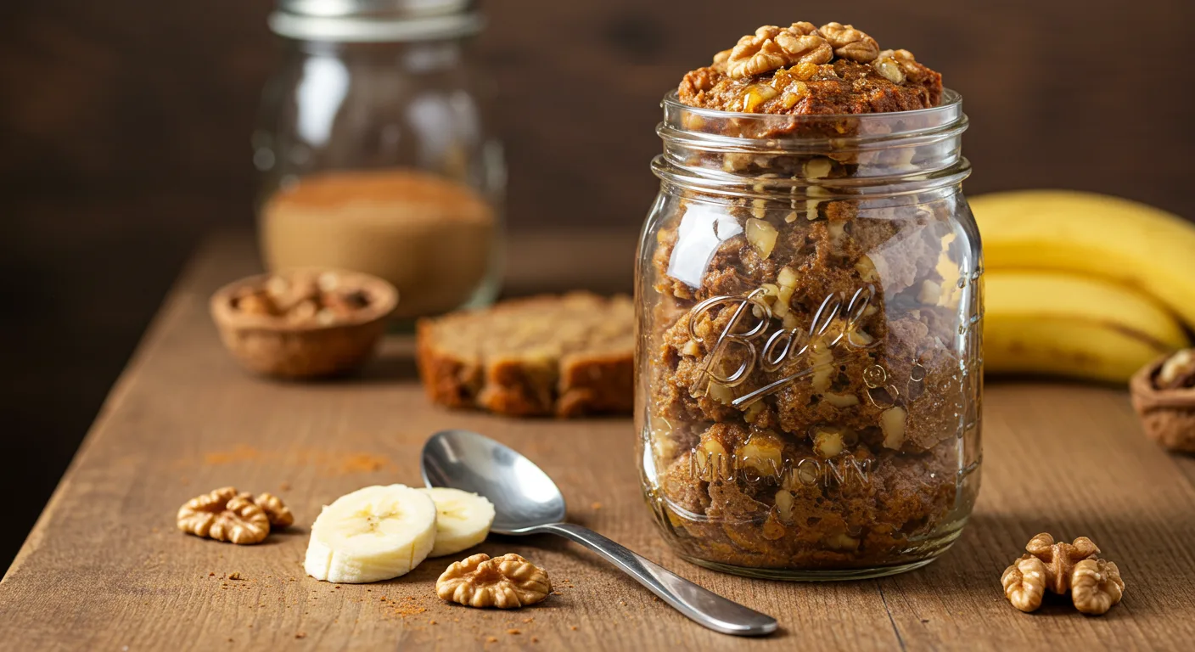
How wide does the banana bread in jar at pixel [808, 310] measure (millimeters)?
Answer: 83 mm.
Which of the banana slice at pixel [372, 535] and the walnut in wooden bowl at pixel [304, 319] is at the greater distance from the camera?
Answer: The walnut in wooden bowl.
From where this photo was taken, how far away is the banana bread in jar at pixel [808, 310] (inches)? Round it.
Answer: 19 in.
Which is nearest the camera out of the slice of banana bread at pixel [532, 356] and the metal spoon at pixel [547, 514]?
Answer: The metal spoon.
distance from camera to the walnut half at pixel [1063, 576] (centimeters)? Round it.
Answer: 49 cm.
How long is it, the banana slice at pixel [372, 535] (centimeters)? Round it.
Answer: 4 cm.
